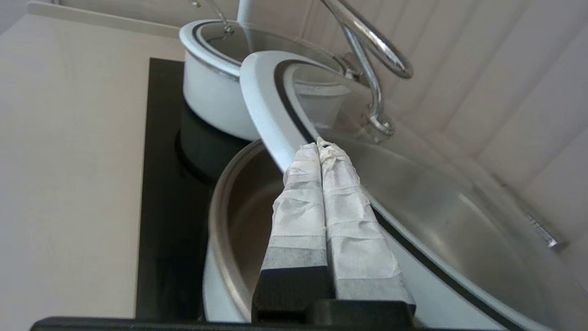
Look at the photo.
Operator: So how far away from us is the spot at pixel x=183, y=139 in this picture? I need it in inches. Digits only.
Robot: 18.9
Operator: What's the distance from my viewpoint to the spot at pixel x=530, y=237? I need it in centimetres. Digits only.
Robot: 32.9
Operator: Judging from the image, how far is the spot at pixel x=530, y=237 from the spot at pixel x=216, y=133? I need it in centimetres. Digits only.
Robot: 46.3
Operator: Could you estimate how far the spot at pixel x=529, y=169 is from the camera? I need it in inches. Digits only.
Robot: 14.7
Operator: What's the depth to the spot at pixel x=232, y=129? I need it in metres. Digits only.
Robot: 0.514
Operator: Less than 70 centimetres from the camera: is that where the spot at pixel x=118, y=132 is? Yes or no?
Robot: Yes.
